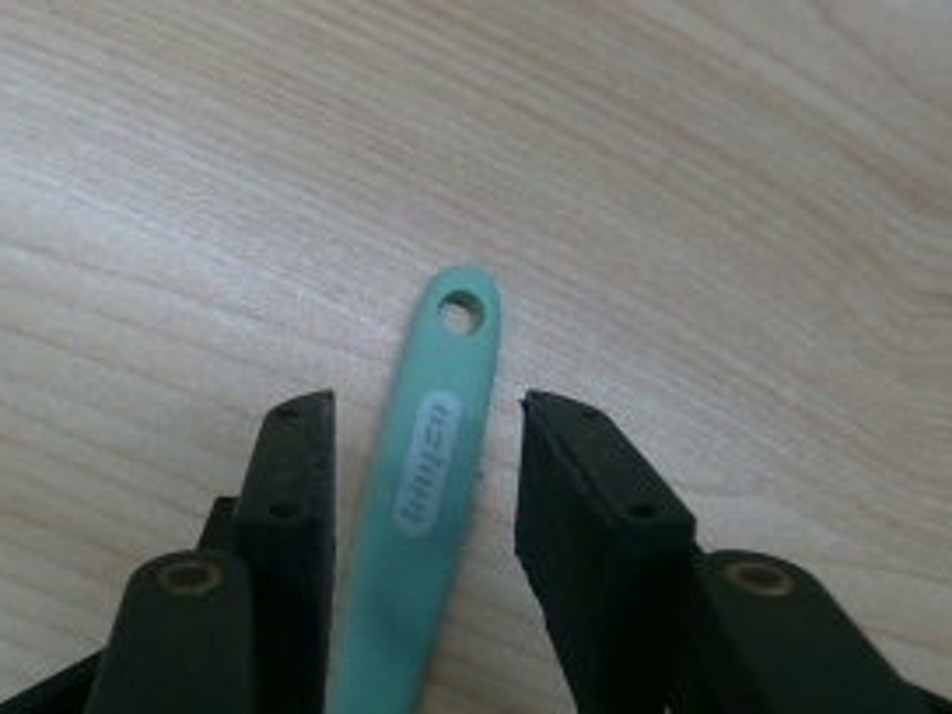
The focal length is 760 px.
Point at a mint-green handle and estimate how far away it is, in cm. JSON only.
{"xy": [414, 505], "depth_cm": 13.1}
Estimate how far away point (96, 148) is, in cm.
13.5
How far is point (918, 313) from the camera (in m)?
0.140
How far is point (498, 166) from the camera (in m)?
0.138
